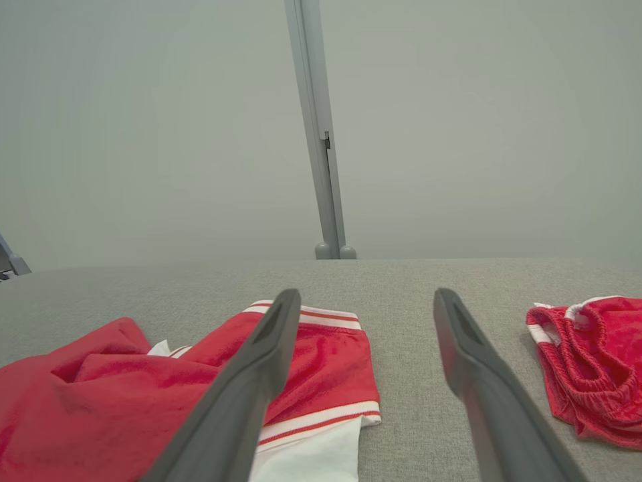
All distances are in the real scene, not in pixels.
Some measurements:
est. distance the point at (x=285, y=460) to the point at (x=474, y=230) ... 65.6 cm
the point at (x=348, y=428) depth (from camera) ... 22.2 cm
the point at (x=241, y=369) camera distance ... 7.4 cm
